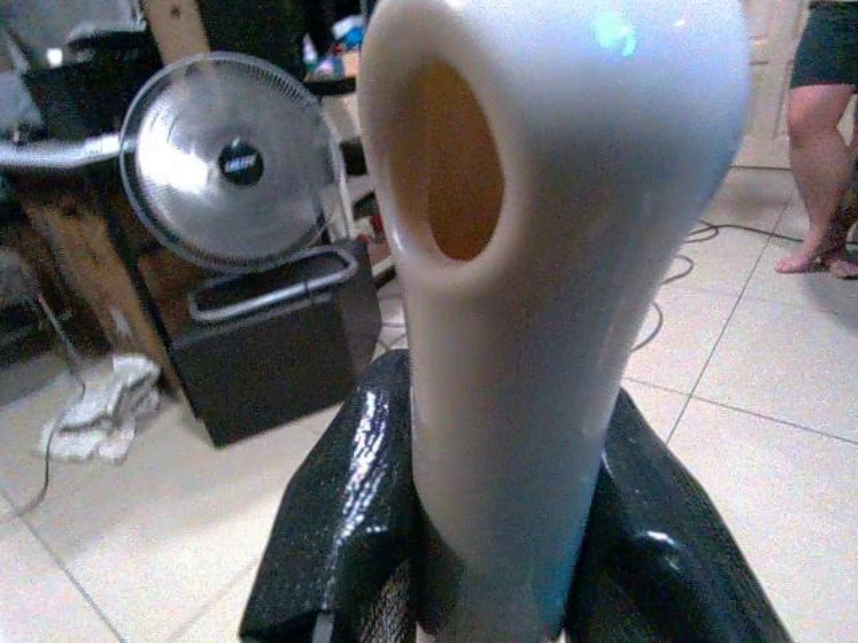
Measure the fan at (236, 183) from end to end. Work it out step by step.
Actual size ≈ 48.2 cm
Opposite edges: (193, 57), (277, 301)
Size in pixels = √((277 - 193)² + (301 - 57)²) = 258 px
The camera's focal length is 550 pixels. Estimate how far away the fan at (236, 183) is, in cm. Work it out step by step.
Depth = focal length × actual size / size in pixels = 550 × 48.2 / 258 = 102.8 cm
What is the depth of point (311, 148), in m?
1.13
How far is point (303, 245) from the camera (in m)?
1.15
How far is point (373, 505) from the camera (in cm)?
5.7
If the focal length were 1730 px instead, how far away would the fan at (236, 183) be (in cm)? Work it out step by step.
Depth = focal length × actual size / size in pixels = 1730 × 48.2 / 258 = 323.2 cm
